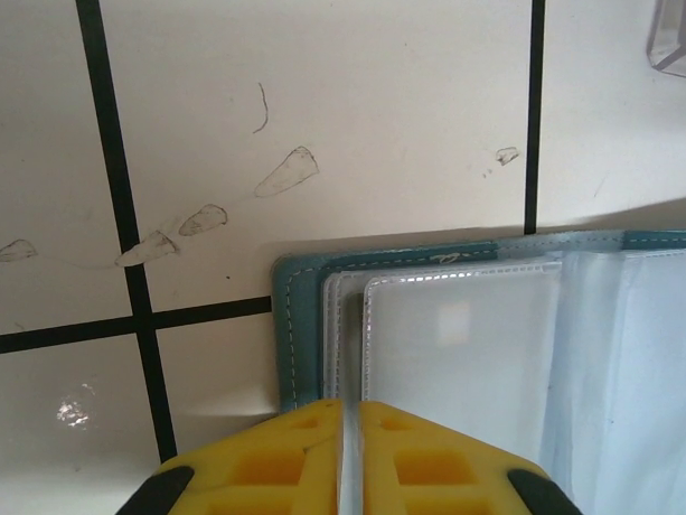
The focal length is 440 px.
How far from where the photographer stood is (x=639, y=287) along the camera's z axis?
126mm

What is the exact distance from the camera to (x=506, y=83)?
0.110m

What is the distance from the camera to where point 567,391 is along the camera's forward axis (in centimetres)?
12.6

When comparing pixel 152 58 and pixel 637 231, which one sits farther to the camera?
pixel 637 231

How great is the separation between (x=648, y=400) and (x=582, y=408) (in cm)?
2.6

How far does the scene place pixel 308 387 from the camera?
0.354 ft

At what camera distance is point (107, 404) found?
0.098 m

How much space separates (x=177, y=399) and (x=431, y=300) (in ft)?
0.212

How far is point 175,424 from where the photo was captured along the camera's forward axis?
10.4 centimetres

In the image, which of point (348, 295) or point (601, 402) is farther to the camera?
point (601, 402)

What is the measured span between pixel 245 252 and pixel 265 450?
0.045m

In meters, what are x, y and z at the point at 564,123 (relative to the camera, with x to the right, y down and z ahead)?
(0.059, -0.036, 0.117)

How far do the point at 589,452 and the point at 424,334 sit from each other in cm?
7.1

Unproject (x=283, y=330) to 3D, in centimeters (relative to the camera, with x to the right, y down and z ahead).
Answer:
(-1.4, 1.7, 10.4)

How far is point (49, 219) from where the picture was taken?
0.087 metres

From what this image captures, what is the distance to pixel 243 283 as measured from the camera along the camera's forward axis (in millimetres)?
101

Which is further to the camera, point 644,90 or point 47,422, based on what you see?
point 644,90

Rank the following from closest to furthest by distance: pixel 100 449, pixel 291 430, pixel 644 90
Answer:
1. pixel 291 430
2. pixel 100 449
3. pixel 644 90

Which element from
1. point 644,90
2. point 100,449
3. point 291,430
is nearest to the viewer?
point 291,430

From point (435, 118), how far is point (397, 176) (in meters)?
0.017

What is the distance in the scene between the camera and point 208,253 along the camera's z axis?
98 millimetres

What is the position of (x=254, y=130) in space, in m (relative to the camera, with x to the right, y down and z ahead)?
(-0.019, -0.027, 0.095)

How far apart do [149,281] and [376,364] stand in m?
0.055
